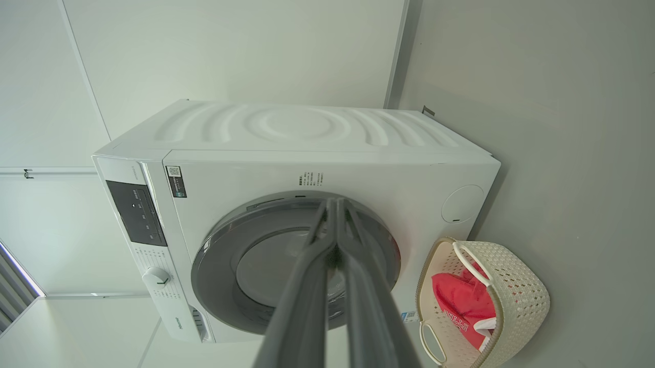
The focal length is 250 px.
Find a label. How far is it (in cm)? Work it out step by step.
Pixel: (176, 182)
Edge pixels: (172, 166), (180, 197)
Span in the image = sqrt((180 - 172)**2 + (197 - 166)**2) = 32 px
Real span ~ 4.9 cm
Distance from the camera = focal length * real span / span in the image = 250 * 4.9 / 32 = 38.3 cm
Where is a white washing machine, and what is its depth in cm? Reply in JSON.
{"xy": [221, 173], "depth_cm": 37.3}
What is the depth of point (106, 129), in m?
0.854
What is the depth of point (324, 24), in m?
0.827
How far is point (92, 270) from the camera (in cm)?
111.5
